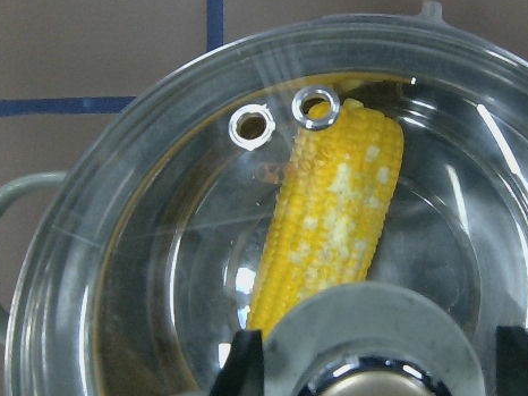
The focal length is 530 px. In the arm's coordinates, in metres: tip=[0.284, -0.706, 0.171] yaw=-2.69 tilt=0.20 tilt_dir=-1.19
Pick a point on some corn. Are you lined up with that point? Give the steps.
Corn: pixel (342, 168)
Going straight down, the gripper lands at: (378, 351)
Offset right in the image ≈ -0.009 m
Offset up in the image ≈ 0.061 m
Image right, in the arm's axes = (cos(yaw), sin(yaw)) = (cos(-2.69), sin(-2.69)) = (-0.900, -0.436)
Image up, in the arm's axes = (-sin(yaw), cos(yaw)) = (0.436, -0.900)
Move = offset right × image right + offset up × image up = -0.009 × (-0.900, -0.436) + 0.061 × (0.436, -0.900) = (0.035, -0.051) m
New position = tip + move = (0.284, -0.706) + (0.035, -0.051) = (0.319, -0.757) m
Length of the move = √(0.035² + (-0.051)²) = 0.062 m
Lined up (within 0.02 m)? 0.062 ≥ 0.02, so no
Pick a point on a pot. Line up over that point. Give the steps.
Pot: pixel (526, 222)
Going straight down, the gripper lands at: (378, 351)
Offset right in the image ≈ 0.075 m
Offset up in the image ≈ 0.036 m
Image right, in the arm's axes = (cos(yaw), sin(yaw)) = (cos(-2.69), sin(-2.69)) = (-0.900, -0.436)
Image up, in the arm's axes = (-sin(yaw), cos(yaw)) = (0.436, -0.900)
Move = offset right × image right + offset up × image up = 0.075 × (-0.900, -0.436) + 0.036 × (0.436, -0.900) = (-0.052, -0.065) m
New position = tip + move = (0.284, -0.706) + (-0.052, -0.065) = (0.232, -0.771) m
Length of the move = √((-0.052)² + (-0.065)²) = 0.083 m
Lined up before the move (within 0.02 m)? 0.083 ≥ 0.02, so no
